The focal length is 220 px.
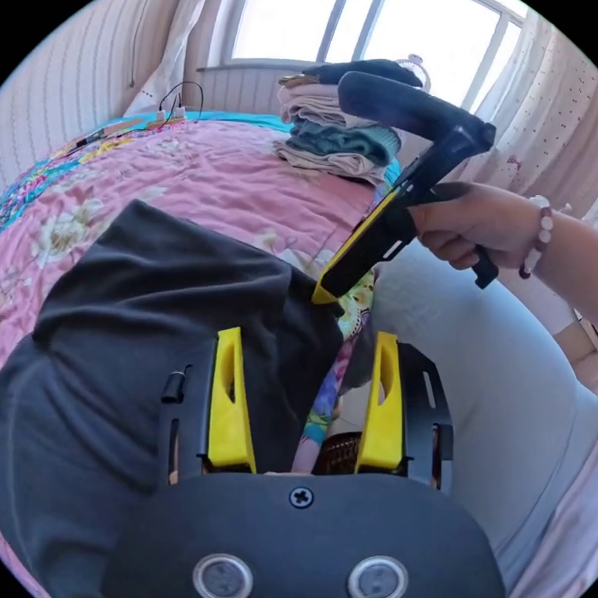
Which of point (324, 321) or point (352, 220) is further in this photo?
point (352, 220)

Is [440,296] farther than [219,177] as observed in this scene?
No

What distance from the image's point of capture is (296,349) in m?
0.189

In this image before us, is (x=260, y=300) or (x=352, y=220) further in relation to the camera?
(x=352, y=220)

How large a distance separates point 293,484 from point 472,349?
0.662 ft

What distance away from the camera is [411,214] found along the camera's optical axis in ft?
0.434

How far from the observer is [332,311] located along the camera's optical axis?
0.730 feet

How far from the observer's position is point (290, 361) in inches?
7.18

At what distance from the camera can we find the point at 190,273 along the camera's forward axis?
0.187 m

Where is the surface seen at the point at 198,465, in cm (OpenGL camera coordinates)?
(-3.3, -5.1, -5.2)

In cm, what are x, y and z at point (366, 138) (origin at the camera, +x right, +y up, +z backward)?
(13.8, 35.5, -39.1)

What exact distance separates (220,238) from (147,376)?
0.472 feet

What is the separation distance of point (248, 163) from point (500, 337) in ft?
1.698

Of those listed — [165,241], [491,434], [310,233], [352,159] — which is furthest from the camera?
[352,159]

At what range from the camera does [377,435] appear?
0.060m

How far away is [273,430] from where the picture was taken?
0.151 m

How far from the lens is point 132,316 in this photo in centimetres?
15.7

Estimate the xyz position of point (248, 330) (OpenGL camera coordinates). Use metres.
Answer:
(-0.043, -0.026, -0.180)

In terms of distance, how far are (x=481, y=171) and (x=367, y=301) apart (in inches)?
53.75

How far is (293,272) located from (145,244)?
15.9 cm

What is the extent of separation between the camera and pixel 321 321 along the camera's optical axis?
0.210 m

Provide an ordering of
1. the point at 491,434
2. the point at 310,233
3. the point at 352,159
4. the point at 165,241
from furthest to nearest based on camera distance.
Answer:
the point at 352,159
the point at 310,233
the point at 165,241
the point at 491,434

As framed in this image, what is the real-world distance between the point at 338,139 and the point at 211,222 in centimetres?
35.9
